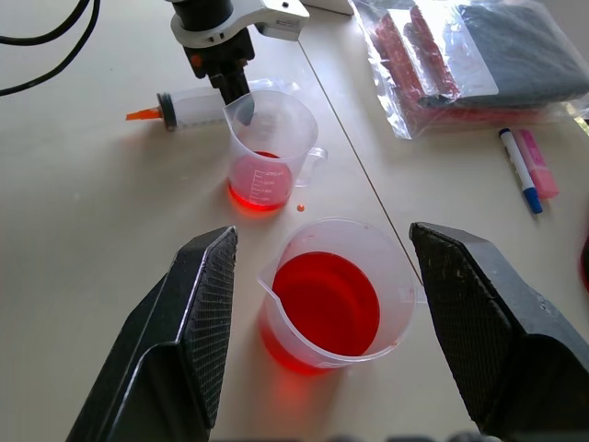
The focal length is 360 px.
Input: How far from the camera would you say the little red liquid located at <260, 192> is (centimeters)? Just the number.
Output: 33.3
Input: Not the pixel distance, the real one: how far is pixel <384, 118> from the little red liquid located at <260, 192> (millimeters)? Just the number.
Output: 219
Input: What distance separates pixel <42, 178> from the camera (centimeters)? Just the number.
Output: 32.7
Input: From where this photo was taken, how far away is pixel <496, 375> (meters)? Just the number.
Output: 0.064
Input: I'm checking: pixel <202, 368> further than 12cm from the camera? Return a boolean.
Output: false
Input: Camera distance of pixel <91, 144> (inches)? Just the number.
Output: 13.9
